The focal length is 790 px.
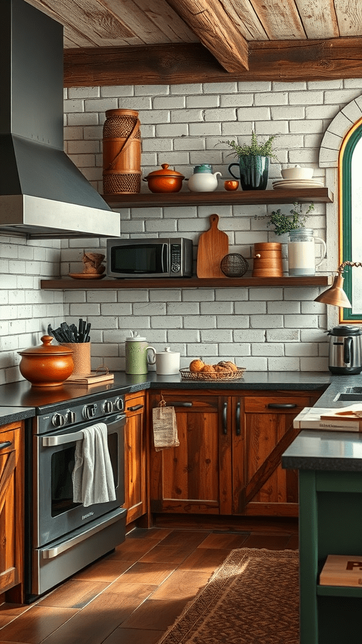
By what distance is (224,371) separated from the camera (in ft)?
15.4

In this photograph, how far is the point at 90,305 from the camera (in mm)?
5461

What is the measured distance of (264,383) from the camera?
4.54 meters

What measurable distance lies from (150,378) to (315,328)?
1.14 m

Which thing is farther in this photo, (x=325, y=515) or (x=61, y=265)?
(x=61, y=265)

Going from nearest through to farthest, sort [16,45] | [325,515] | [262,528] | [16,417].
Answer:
[325,515], [16,417], [16,45], [262,528]

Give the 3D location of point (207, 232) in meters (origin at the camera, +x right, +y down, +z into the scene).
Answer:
(0.18, -0.59, 5.20)

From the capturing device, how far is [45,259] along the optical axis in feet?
17.4

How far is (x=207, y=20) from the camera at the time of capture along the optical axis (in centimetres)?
402

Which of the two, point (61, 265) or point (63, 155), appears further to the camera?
point (61, 265)

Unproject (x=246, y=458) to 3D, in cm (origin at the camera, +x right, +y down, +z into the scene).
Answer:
(38, 80, 461)

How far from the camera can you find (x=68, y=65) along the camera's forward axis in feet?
17.4

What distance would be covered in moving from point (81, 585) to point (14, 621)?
51 cm

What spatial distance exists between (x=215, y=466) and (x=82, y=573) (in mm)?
1073

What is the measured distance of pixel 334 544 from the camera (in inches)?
95.5

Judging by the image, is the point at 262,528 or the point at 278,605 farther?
the point at 262,528

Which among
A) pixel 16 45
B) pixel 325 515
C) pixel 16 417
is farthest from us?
pixel 16 45

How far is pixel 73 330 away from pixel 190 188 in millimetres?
1173

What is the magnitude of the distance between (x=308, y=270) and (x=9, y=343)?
74.2 inches

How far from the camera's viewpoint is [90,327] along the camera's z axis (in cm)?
491

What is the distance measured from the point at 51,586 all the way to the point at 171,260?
2157mm

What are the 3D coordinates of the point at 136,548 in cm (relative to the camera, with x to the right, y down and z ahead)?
(-25, 126, 439)

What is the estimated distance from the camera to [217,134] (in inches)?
205
